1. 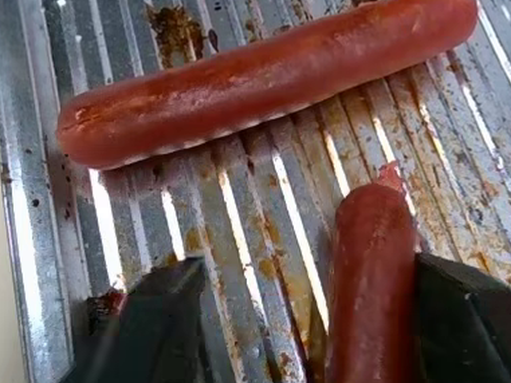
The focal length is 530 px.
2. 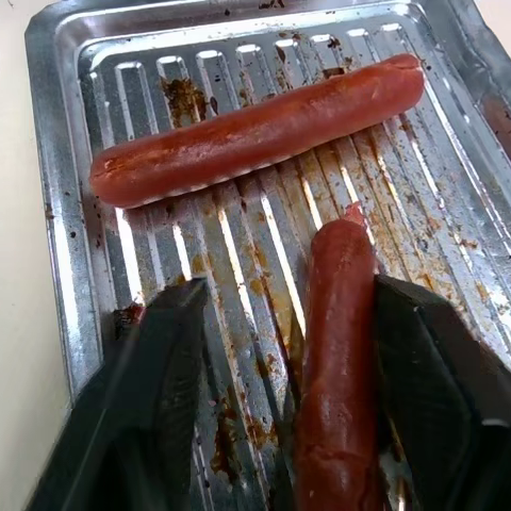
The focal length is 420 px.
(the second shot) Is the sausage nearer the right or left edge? Left
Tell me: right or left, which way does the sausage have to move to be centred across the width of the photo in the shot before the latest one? Right
